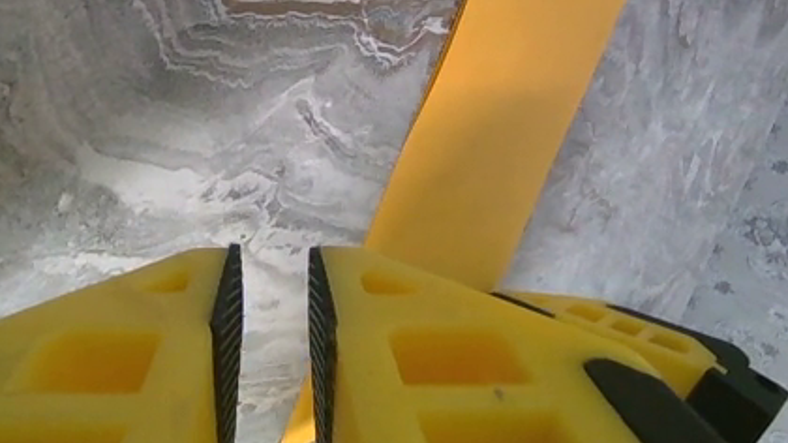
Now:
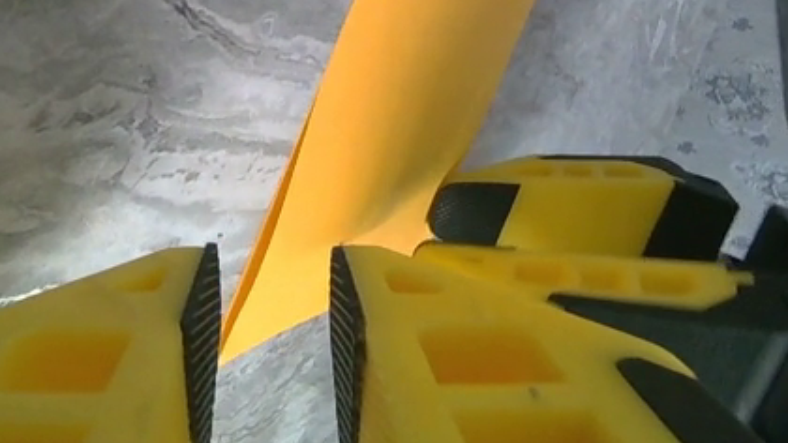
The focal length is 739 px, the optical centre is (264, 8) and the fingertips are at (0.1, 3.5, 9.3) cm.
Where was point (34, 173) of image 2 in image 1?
[197, 232]
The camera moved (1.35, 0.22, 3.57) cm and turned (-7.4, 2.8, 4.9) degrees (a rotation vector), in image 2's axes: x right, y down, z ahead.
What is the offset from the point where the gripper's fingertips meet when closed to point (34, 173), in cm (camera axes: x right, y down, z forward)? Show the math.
Match in image 1: (197, 232)
Lens distortion: small
With the camera's turn undone = (197, 232) rotated by (7.4, -2.8, -4.9) degrees = (178, 138)
Parallax in x = 178 - 34 = 144 px
Pixels from centre = 178 - 264 = -86 px
Depth = (focal length · move right - pixels from centre · move ahead) / parallax = (739 · 1.35 - (-86) · 3.57) / 144 = (997.65 - (-307.02)) / 144 = 1304.67 / 144 = 9.1 cm
Right of the camera = (x - centre x) · depth / focal length = (34 - 264) · 9.1 / 739 = -2.8 cm
Down from the camera = (y - centre y) · depth / focal length = (173 - 8) · 9.1 / 739 = 2.0 cm
Offset = (right, down, depth) - fingertips = (-2.8, 2.0, 9.1) - (0.1, 3.5, 9.3) = (-2.9, -1.5, -0.2) cm
Between the fingers? maybe
